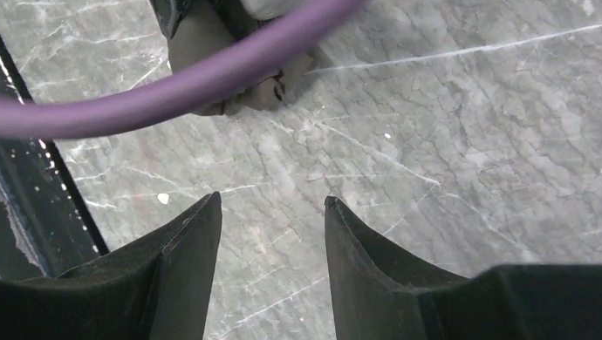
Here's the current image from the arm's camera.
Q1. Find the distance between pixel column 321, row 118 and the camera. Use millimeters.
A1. 268 mm.

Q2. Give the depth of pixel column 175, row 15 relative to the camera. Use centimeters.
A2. 22.6 cm.

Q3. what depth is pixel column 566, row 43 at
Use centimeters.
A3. 23.1 cm.

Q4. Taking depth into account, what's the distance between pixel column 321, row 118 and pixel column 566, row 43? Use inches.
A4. 6.1 in.

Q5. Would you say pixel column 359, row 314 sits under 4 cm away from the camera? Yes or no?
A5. No.

